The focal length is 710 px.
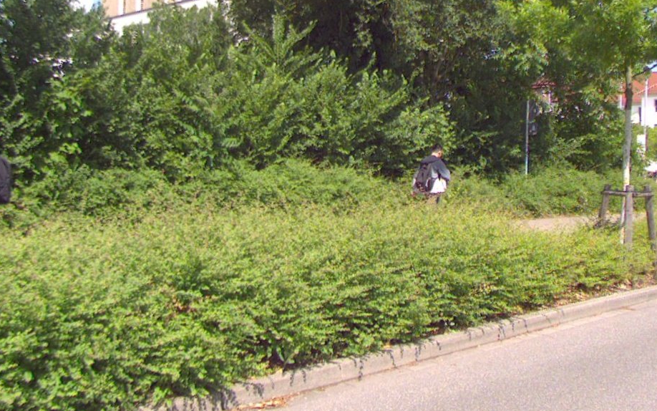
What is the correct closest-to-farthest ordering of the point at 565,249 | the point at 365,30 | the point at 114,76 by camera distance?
the point at 565,249, the point at 114,76, the point at 365,30

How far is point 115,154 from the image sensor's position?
1124cm

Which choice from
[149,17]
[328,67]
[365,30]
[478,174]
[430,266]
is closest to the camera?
[430,266]

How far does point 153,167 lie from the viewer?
1192 centimetres

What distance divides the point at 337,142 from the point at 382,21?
5.03m

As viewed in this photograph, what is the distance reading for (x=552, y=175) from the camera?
20.0m

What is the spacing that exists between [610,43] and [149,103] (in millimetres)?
7232

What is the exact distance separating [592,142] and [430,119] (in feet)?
28.9

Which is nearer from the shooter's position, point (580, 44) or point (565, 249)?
point (565, 249)

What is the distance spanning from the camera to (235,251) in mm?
4971

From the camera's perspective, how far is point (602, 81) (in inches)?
895

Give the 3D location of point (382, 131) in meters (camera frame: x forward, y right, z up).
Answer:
(15.61, 1.17, 1.57)

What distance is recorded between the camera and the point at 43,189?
1021cm

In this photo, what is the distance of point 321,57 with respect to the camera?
1674 cm

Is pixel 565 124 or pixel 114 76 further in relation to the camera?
pixel 565 124

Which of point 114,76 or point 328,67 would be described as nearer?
point 114,76

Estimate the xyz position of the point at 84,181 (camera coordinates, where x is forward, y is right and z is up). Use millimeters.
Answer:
(10680, -3709, 357)

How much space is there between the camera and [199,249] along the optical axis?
488 cm

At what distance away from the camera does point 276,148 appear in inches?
549

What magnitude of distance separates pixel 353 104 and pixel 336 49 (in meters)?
3.14

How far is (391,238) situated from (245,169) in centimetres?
784

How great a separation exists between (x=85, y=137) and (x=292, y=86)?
4320mm

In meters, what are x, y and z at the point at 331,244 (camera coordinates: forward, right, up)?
(5.64, 0.02, -0.29)
